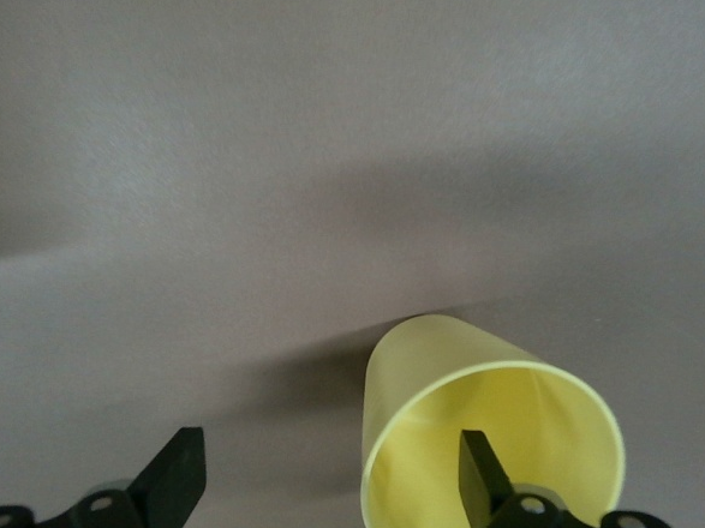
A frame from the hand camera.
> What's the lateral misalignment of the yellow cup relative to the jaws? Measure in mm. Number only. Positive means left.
-32
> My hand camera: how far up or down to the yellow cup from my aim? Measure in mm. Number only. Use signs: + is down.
-41
